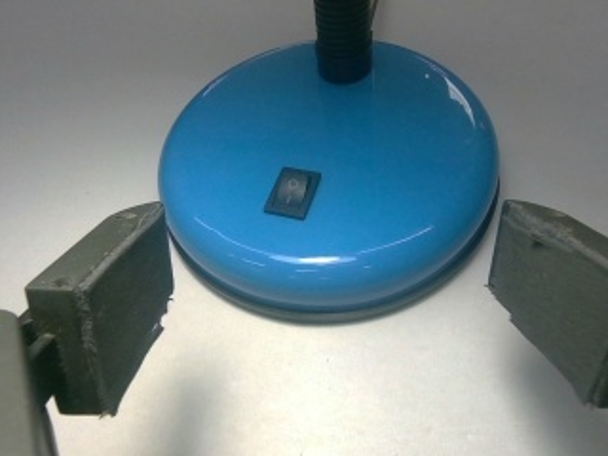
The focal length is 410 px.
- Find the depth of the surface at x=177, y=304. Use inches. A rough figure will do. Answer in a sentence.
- The estimated depth of the surface at x=177, y=304 from the camera is 6 inches.
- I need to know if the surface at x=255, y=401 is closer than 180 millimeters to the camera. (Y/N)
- Y
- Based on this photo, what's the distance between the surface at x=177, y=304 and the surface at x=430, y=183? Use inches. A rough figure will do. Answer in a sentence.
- As the crow flies, the surface at x=177, y=304 to the surface at x=430, y=183 is 4 inches.
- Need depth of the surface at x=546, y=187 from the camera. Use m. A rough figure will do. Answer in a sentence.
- The estimated depth of the surface at x=546, y=187 from the camera is 0.17 meters.
